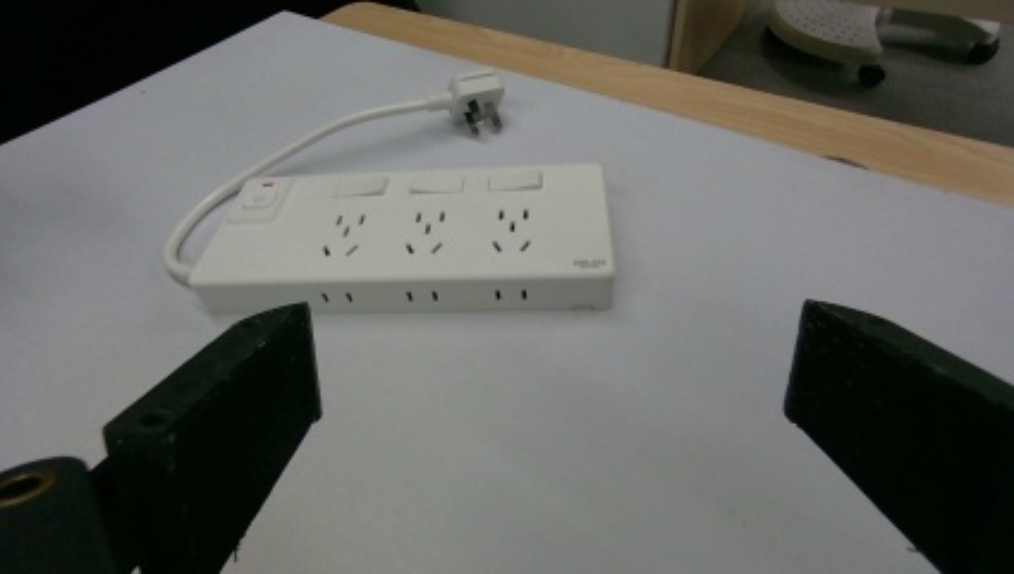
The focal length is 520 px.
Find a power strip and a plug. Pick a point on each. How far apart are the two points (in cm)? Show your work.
Power strip: at (448, 240), depth ≈ 26.2 cm
Plug: at (477, 87), depth ≈ 34.7 cm
Gap in the image plane ≈ 11.0 cm
Depth gap = 34.7 − 26.2 = 8.5 cm
Straight-line distance = √(gap in the image plane² + depth gap²) = √(11.0² + 8.5²) = 13.9 cm
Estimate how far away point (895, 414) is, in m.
0.073
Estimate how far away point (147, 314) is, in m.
0.281
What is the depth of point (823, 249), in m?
0.269
